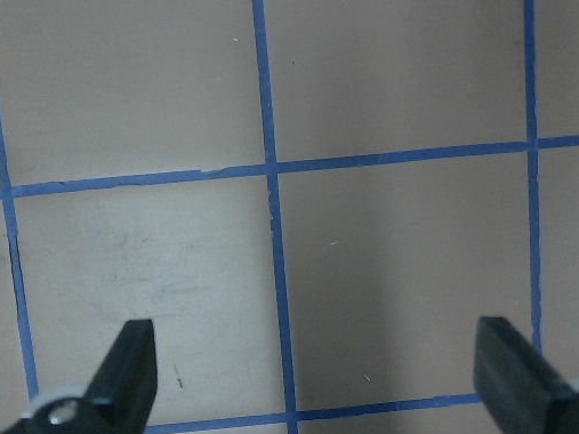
[request] Give the 3D distance separating point <34, 239> and point <14, 93>.
A) 13.0 cm
B) 20.8 cm
[reply] A
[request] What depth would a depth sensor at the camera report for point <14, 93>?
A) 64.9 cm
B) 130.8 cm
C) 92.1 cm
D) 45.7 cm
[reply] D
[request] need distance point <97, 163> to point <86, 6>
A) 4.0 cm
B) 13.6 cm
C) 7.3 cm
D) 25.1 cm
[reply] B
[request] Distance of point <34, 239> from the lens?
A) 6.5 cm
B) 47.6 cm
C) 12.7 cm
D) 24.6 cm
[reply] B
[request] How far away from the viewer does point <97, 163> sit?
A) 47.0 cm
B) 29.0 cm
[reply] A
[request] Find the distance between point <516, 22> and point <183, 306>.
A) 39.3 cm
B) 18.1 cm
[reply] A
[request] What is the distance between the camera and point <171, 258>?
A) 48.6 cm
B) 8.9 cm
C) 27.5 cm
D) 15.6 cm
[reply] A
